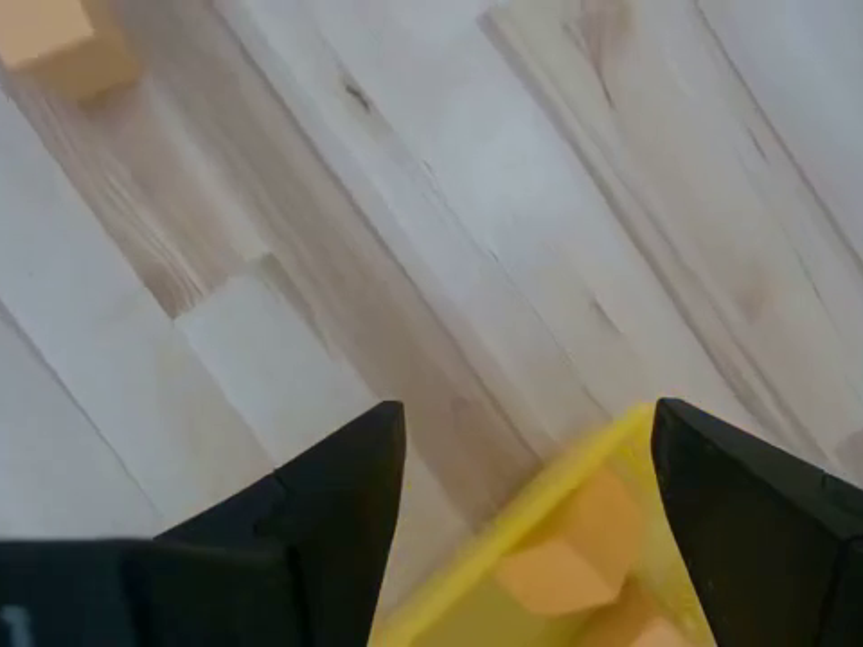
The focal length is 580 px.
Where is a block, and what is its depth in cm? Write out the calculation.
Location: (563, 574)
Edges: (526, 607), (638, 506)
Size in the image = sqrt((638 - 526)**2 + (607 - 506)**2) = 151 px
Actual size ~ 5.3 cm
Depth = focal length * actual size / size in the image = 580 * 5.3 / 151 = 20.4 cm
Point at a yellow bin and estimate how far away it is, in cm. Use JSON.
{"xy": [459, 613], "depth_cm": 21.3}
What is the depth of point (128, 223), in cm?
20.7
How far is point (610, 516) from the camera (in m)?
0.200
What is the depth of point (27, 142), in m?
0.205
